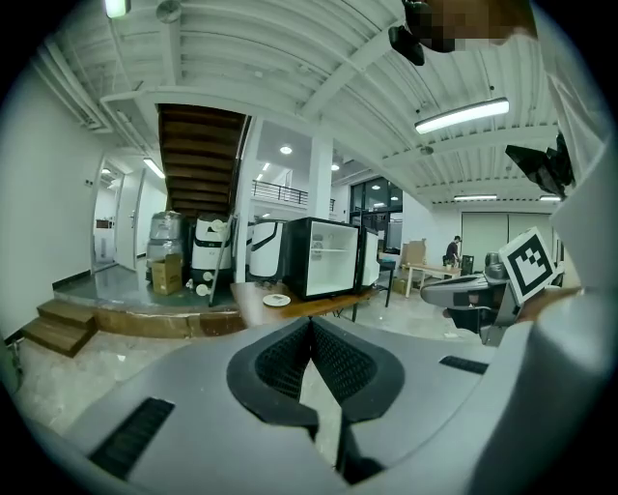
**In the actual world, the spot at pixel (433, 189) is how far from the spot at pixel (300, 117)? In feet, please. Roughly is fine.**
18 feet

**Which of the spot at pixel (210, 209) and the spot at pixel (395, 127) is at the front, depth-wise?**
the spot at pixel (395, 127)

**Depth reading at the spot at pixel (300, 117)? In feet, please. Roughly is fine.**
7 feet

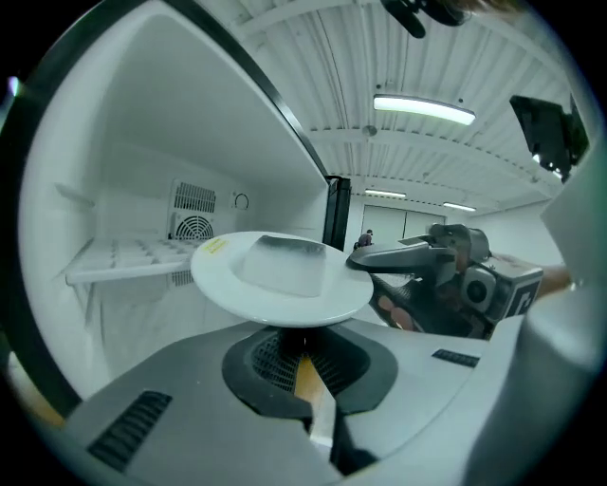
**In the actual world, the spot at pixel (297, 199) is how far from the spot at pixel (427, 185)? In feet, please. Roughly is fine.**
20 feet

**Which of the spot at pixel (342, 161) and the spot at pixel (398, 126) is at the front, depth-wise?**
the spot at pixel (398, 126)

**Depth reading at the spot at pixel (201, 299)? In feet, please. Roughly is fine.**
1 foot

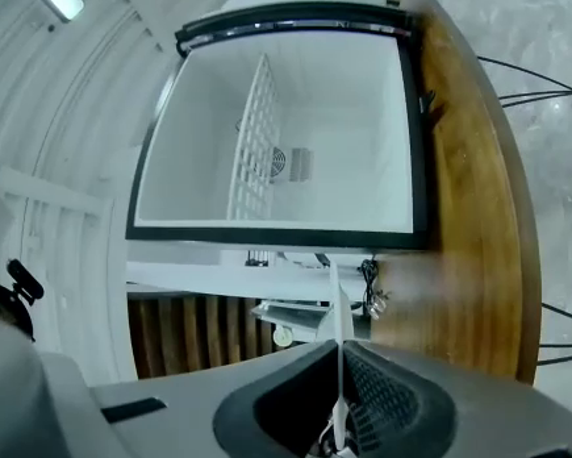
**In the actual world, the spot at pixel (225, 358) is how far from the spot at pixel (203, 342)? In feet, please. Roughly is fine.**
2 feet

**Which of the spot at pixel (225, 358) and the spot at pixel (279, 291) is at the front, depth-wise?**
the spot at pixel (279, 291)

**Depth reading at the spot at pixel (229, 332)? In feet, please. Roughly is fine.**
11 feet

